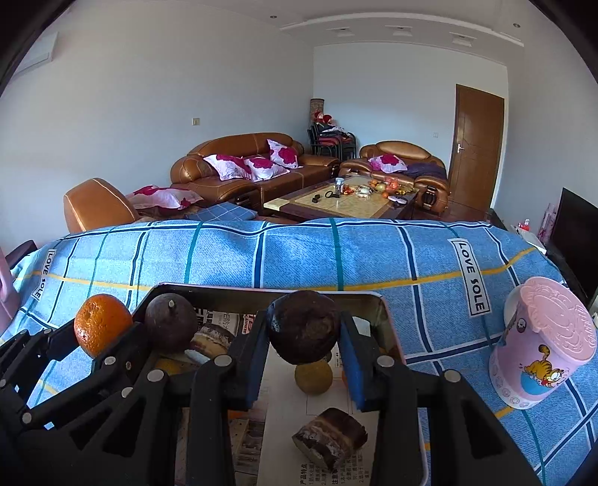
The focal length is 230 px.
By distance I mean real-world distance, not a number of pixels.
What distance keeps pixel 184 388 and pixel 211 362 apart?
16mm

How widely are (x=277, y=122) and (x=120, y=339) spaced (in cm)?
375.5

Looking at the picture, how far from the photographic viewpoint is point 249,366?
0.079 m

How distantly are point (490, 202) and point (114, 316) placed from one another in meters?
4.604

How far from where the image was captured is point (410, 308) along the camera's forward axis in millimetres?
202

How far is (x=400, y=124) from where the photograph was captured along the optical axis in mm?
3194

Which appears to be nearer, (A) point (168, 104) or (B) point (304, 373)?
(B) point (304, 373)

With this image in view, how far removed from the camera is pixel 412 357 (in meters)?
0.168

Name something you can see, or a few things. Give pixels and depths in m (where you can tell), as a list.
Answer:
- yellowish-brown round fruit (313,377): 0.139 m
- cartoon cat (542,344)
- short stem (171,304): 0.143 m

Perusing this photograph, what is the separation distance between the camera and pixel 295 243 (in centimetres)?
23.5

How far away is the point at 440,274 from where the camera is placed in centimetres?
21.2

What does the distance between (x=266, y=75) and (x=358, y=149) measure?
2.064 meters

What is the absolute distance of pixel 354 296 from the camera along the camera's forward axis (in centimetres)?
17.9

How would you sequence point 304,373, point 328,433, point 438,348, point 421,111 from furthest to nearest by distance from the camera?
point 421,111
point 438,348
point 304,373
point 328,433

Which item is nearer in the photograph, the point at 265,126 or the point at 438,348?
the point at 438,348

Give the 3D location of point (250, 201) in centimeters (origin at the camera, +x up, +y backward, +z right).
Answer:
(48.9, -193.9, -44.4)

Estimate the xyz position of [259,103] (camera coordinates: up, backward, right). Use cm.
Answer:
(222.7, -274.8, -60.4)

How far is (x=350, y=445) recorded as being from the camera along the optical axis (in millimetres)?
89
